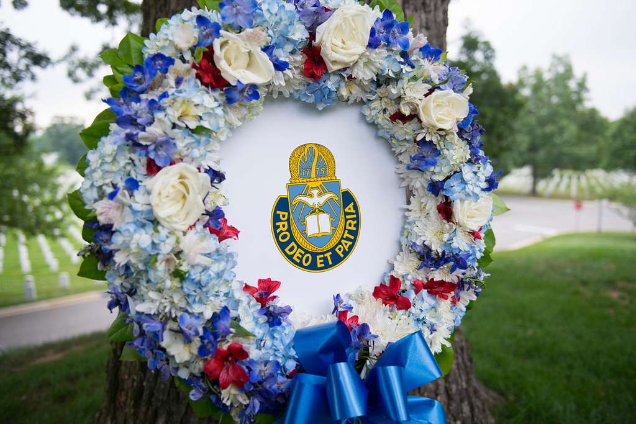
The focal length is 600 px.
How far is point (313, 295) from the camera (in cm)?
83.3
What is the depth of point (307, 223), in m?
0.825
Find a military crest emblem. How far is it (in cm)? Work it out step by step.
Location: (315, 213)
Edges: (311, 143), (318, 271)
Span in pixels = √((318 − 311)² + (271 − 143)²) = 128 px
Physical span ≈ 18.0 cm
Distance from the camera = focal length × physical span ÷ span in pixels = 600 × 18.0 ÷ 128 = 84.4 cm
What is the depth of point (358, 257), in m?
0.870
